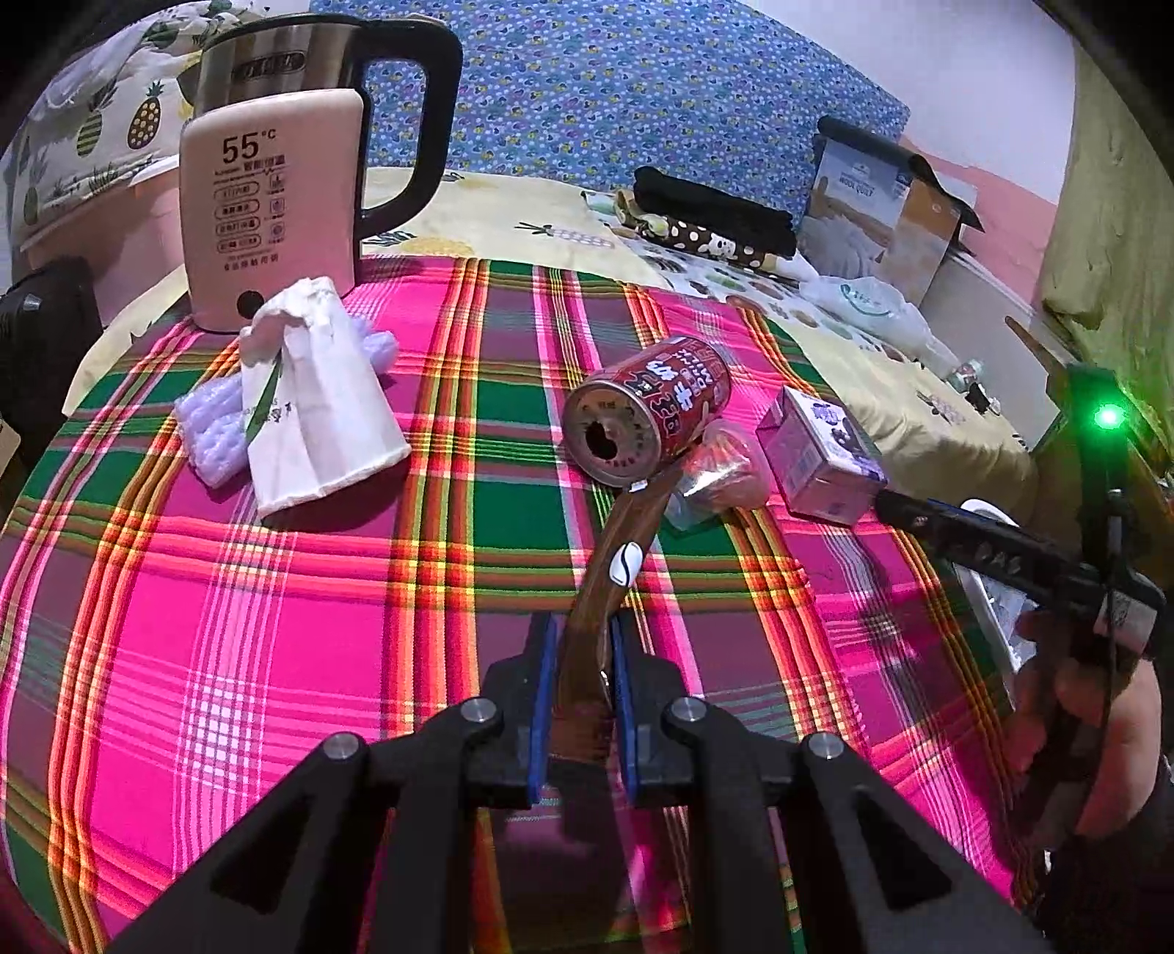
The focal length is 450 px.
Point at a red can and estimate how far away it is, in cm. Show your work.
Location: (637, 412)
Edge pixels: (614, 365), (681, 453)
Size in the image = √((681 − 614)² + (453 − 365)²) = 111 px
True size ≈ 4.5 cm
Depth = focal length × true size ÷ size in the image = 450 × 4.5 ÷ 111 = 18.2 cm
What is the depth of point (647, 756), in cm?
6.6
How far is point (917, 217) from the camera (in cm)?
78.5
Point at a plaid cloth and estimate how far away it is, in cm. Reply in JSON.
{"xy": [250, 654], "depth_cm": 11.2}
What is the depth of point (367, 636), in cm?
13.0
